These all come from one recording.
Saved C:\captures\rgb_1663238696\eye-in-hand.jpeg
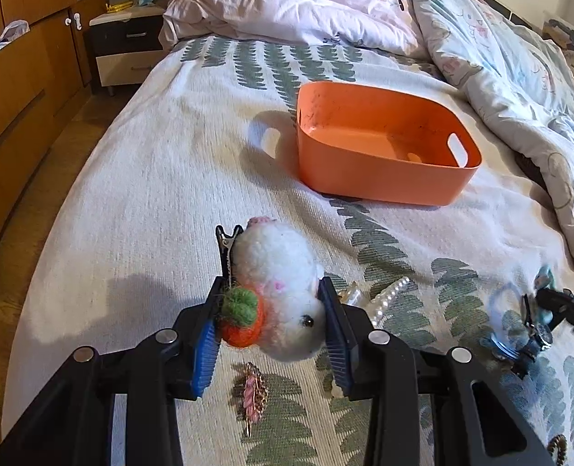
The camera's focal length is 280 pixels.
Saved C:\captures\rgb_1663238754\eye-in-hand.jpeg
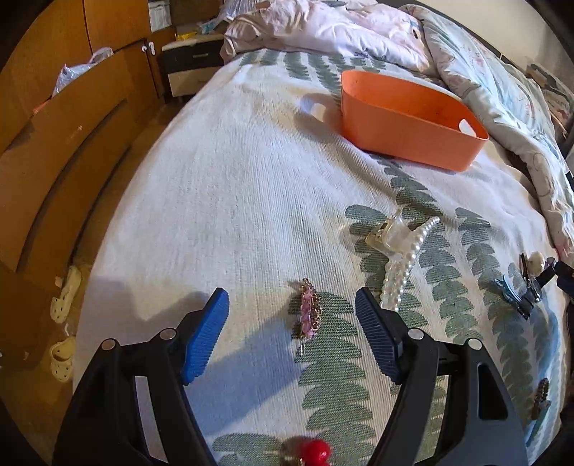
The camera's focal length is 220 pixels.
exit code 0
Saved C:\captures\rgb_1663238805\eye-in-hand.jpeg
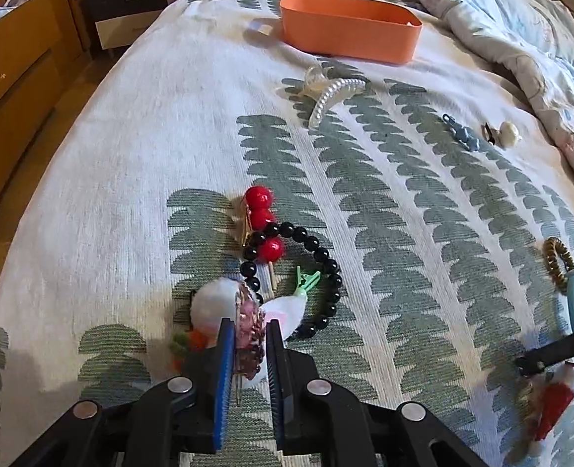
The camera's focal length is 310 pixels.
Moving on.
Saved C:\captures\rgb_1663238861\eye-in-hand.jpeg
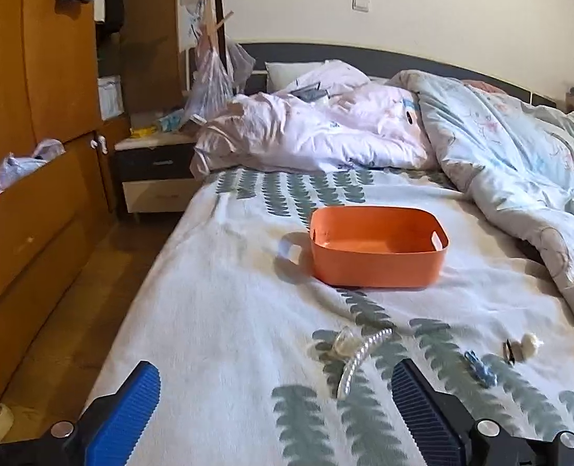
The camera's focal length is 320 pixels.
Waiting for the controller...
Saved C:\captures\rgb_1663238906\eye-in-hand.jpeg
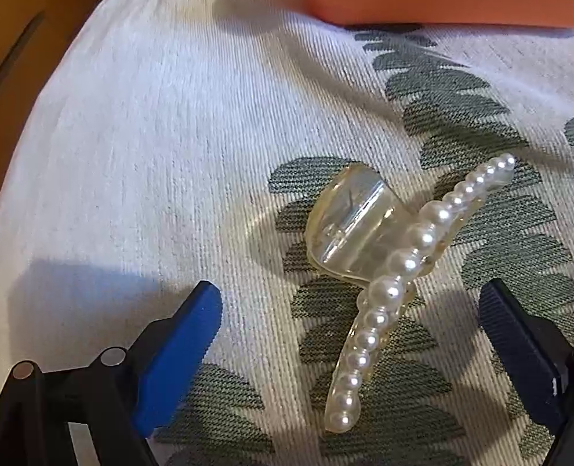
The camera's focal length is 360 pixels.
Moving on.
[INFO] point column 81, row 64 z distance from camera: 21.7cm
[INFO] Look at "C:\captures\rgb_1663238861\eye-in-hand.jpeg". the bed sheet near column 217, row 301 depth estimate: 39.8cm
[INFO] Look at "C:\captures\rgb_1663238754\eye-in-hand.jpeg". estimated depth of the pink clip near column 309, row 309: 13.4cm
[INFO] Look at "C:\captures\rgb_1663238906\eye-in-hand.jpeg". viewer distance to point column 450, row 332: 11.0cm
